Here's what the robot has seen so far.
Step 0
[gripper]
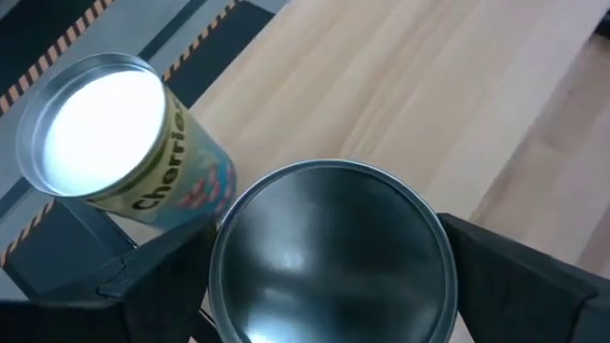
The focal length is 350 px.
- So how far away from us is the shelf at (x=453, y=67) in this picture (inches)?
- ~9.4 in
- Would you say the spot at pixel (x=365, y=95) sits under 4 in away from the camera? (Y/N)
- N
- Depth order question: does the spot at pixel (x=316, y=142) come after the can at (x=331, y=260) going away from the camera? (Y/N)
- Y
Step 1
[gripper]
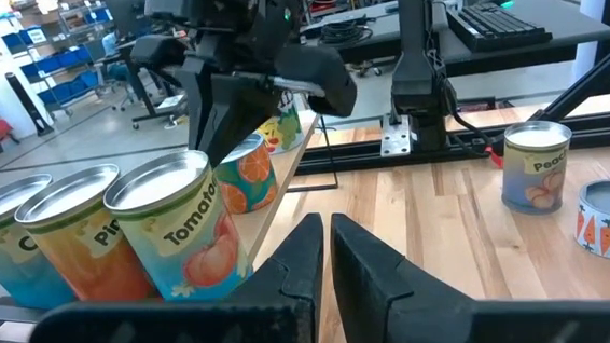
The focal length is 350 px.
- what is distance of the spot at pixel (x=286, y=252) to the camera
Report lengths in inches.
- ~3.0 in
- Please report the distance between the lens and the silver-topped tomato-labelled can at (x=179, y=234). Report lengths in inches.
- ~7.7 in
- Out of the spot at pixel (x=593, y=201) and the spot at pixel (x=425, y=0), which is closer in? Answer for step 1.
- the spot at pixel (x=593, y=201)
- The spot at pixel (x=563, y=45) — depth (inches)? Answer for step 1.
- ~31.1 in
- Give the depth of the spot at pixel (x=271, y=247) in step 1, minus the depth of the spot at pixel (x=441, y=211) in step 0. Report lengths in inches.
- 12.1 in
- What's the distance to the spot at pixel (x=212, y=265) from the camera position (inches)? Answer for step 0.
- ~3.8 in
